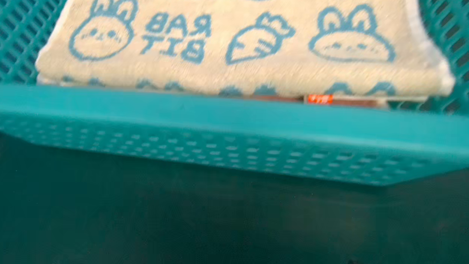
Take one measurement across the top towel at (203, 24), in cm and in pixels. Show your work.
True span ~ 26.2 cm
Endpoints: (56, 23), (423, 26)
Span in the image = sqrt((423 - 56)**2 + (26 - 23)**2) = 367 px
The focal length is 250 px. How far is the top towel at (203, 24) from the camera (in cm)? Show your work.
Depth = focal length * true span / span in the image = 250 * 26.2 / 367 = 17.8 cm
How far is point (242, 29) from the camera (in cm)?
18.5
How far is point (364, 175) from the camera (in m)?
0.14
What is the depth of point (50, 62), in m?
0.19
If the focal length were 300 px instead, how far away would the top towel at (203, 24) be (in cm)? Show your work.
Depth = focal length * true span / span in the image = 300 * 26.2 / 367 = 21.4 cm
